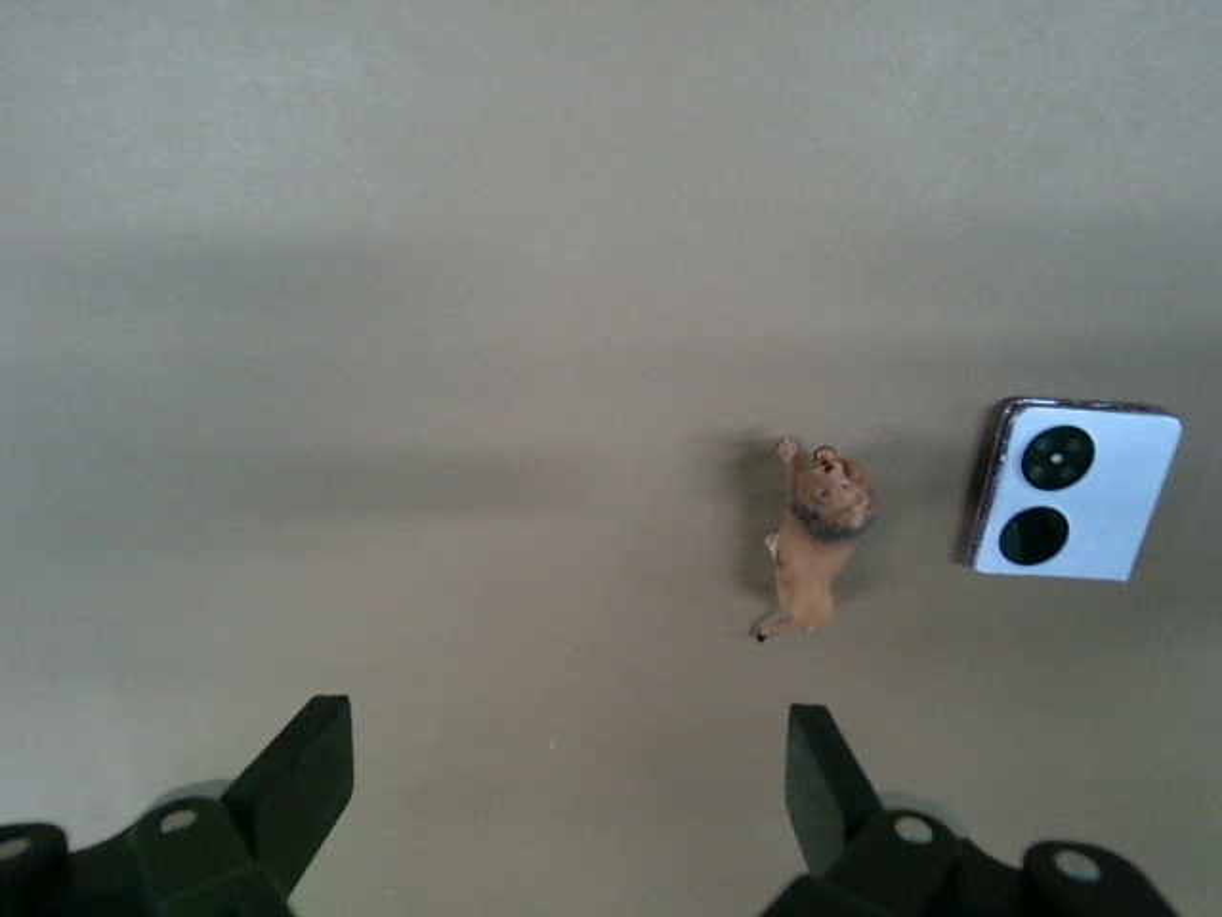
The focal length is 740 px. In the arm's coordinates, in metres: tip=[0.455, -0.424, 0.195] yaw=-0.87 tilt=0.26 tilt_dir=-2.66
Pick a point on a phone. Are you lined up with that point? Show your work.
Phone: at (1072, 491)
Spot straight below the gripper: (618, 453)
Gap right in the image ≈ 0.206 m
Gap up in the image ≈ -0.013 m
Image right, in the arm's axes = (cos(yaw), sin(yaw)) = (cos(-0.87), sin(-0.87)) = (0.645, -0.764)
Image up, in the arm's axes = (-sin(yaw), cos(yaw)) = (0.764, 0.645)
Move = gap right × image right + gap up × image up = 0.206 × (0.645, -0.764) + (-0.013) × (0.764, 0.645) = (0.123, -0.166) m
Goal = tip + move = (0.455, -0.424) + (0.123, -0.166) = (0.578, -0.590) m
Length of the move = √(0.123² + (-0.166)²) = 0.207 m
Lined up (within 0.02 m)? 0.207 ≥ 0.02, so no
